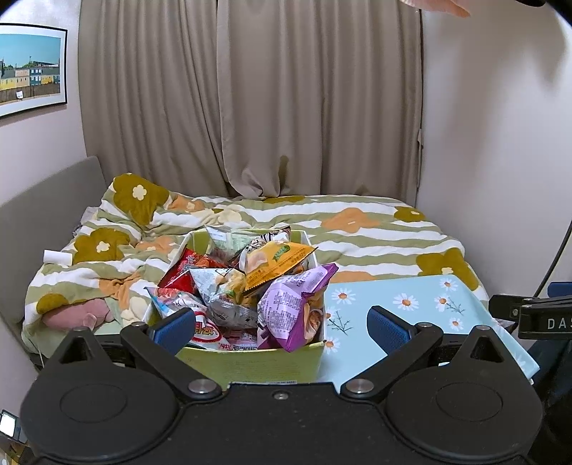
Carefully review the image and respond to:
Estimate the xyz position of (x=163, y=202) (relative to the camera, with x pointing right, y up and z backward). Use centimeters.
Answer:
(-57.9, 22.7, -121.4)

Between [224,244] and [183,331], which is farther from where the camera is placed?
[224,244]

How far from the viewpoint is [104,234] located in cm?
99.8

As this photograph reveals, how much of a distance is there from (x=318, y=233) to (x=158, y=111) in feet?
3.766

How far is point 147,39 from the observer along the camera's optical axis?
1020 millimetres

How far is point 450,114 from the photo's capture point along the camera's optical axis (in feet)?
3.525

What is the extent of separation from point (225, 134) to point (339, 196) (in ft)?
2.358

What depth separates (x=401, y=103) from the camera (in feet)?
4.294

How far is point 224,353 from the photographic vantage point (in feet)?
0.987

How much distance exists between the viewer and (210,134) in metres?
1.357

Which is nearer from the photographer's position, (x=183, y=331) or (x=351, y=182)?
(x=183, y=331)

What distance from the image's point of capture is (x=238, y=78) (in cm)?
119.7

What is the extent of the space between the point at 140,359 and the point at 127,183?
1.311 m

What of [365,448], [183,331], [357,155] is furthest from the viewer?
[357,155]

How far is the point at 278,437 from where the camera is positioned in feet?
0.148

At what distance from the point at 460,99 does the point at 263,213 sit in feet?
3.938

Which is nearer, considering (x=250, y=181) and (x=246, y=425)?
(x=246, y=425)

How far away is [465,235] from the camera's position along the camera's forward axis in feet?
3.656

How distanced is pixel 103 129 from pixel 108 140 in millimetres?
81

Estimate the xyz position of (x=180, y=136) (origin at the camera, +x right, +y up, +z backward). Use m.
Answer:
(-0.583, 0.656, -1.376)

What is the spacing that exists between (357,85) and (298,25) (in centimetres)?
48.2

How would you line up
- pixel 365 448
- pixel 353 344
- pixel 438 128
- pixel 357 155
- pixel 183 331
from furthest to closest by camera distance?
1. pixel 357 155
2. pixel 438 128
3. pixel 353 344
4. pixel 183 331
5. pixel 365 448

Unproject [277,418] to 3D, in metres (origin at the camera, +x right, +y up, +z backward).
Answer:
(-0.001, -0.038, -0.051)
